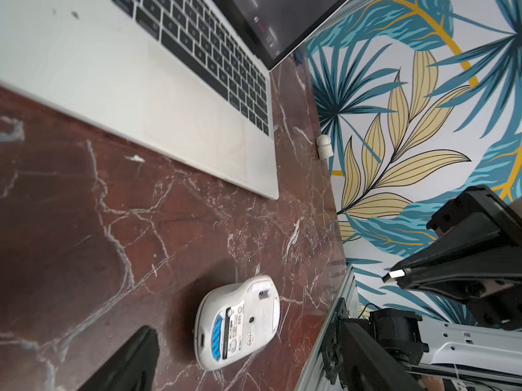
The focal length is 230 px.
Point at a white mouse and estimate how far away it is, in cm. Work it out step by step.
Location: (238, 314)
Edge pixels: (224, 286), (246, 355)
Size in pixels = √((246 - 224)² + (355 - 286)²) = 72 px
True size ≈ 6.1 cm
Depth = focal length × true size / size in pixels = 230 × 6.1 / 72 = 19.5 cm
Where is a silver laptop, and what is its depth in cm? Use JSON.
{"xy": [156, 70], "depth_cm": 19.4}
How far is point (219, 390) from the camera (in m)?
0.21
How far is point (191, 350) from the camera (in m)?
0.19
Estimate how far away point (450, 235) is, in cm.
18.4
